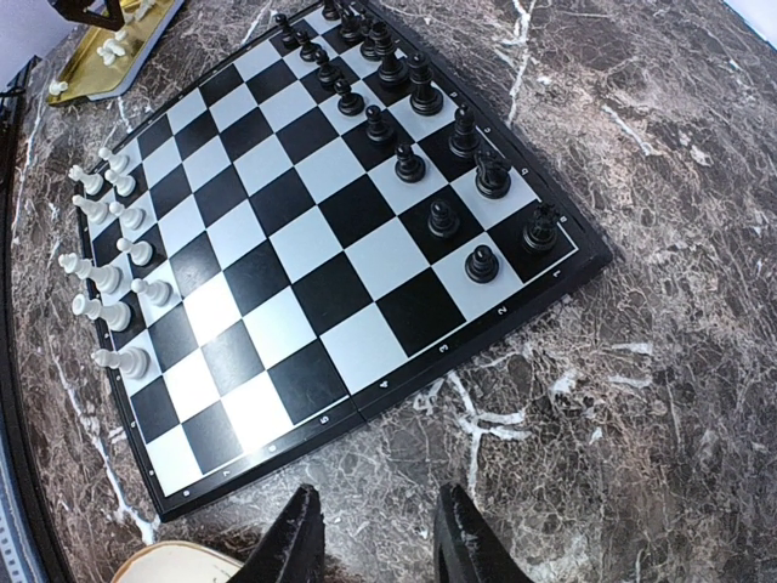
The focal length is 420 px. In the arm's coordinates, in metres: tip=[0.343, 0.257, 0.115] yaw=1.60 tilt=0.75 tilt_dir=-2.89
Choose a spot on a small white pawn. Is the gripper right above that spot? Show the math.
Small white pawn: at (130, 361)
Going straight down, the gripper lands at: (423, 456)
Offset right in the image ≈ -0.165 m
Offset up in the image ≈ 0.045 m
Image right, in the arm's axes = (cos(yaw), sin(yaw)) = (cos(1.60), sin(1.60)) = (-0.029, 1.000)
Image up, in the arm's axes = (-sin(yaw), cos(yaw)) = (-1.000, -0.029)
Move = offset right × image right + offset up × image up = -0.165 × (-0.029, 1.000) + 0.045 × (-1.000, -0.029) = (-0.040, -0.166) m
Goal = tip + move = (0.343, 0.257) + (-0.040, -0.166) = (0.303, 0.091) m
Distance to move = √((-0.040)² + (-0.166)²) = 0.171 m
Lined up (within 0.02 m)? 0.171 ≥ 0.02, so no
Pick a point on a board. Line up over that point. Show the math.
Board: at (319, 304)
Going straight down, the gripper lands at: (423, 456)
Offset right in the image ≈ -0.048 m
Offset up in the image ≈ 0.074 m
Image right, in the arm's axes = (cos(yaw), sin(yaw)) = (cos(1.60), sin(1.60)) = (-0.029, 1.000)
Image up, in the arm's axes = (-sin(yaw), cos(yaw)) = (-1.000, -0.029)
Move = offset right × image right + offset up × image up = -0.048 × (-0.029, 1.000) + 0.074 × (-1.000, -0.029) = (-0.073, -0.050) m
Goal = tip + move = (0.343, 0.257) + (-0.073, -0.050) = (0.270, 0.207) m
Distance to move = √((-0.073)² + (-0.050)²) = 0.088 m
Lined up already (within 0.02 m)? 0.088 ≥ 0.02, so no
